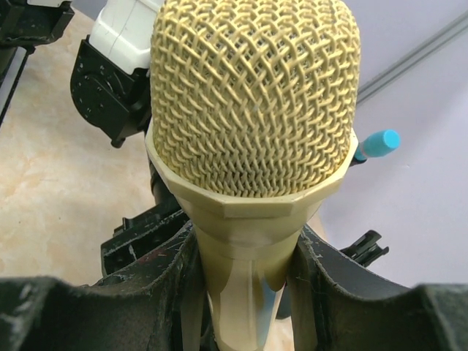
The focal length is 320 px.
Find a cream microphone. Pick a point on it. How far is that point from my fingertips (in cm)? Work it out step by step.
Where the fingertips would meet: pixel (249, 221), depth ≈ 14.9 cm
Cream microphone: pixel (251, 142), depth ≈ 7.0 cm
Forward = object depth - fingertip depth = 7.0 - 14.9 = -7.9 cm
Right of the fingertips ≈ 0.3 cm
Down from the fingertips ≈ -2.8 cm
Total distance = √(forward² + right² + down²) = √((-7.9)² + 0.3² + (-2.8)²) = 8.4 cm
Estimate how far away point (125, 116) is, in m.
0.260
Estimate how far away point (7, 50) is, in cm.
34.0
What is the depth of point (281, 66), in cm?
6.4
